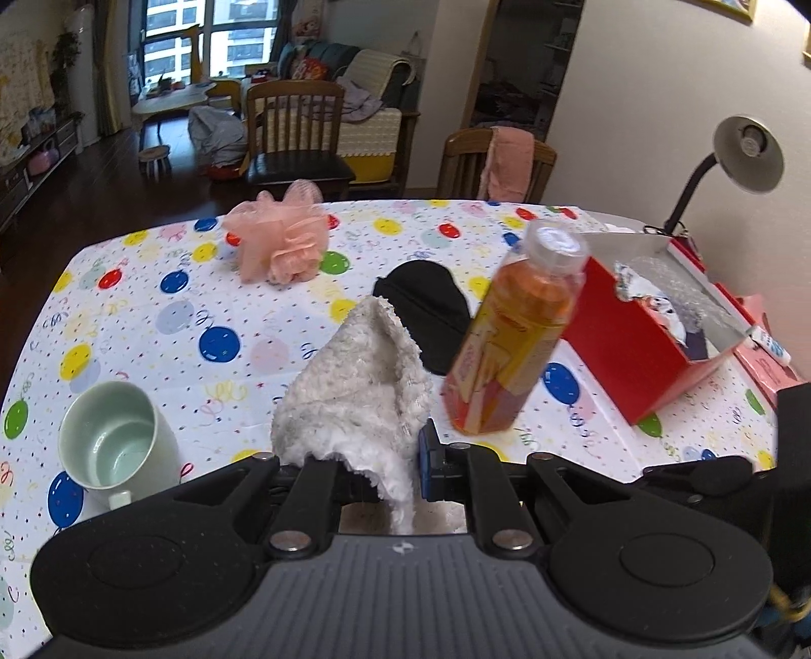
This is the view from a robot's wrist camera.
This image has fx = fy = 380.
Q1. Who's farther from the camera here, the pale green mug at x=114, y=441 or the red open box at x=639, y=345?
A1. The red open box

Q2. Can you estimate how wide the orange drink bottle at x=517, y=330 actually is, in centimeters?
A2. Approx. 6.0cm

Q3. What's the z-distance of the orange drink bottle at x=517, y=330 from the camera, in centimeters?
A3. Approx. 23.7cm

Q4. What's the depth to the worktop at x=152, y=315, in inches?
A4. Approx. 14.0in

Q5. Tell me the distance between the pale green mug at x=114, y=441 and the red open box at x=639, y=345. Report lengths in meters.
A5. Approx. 0.483m

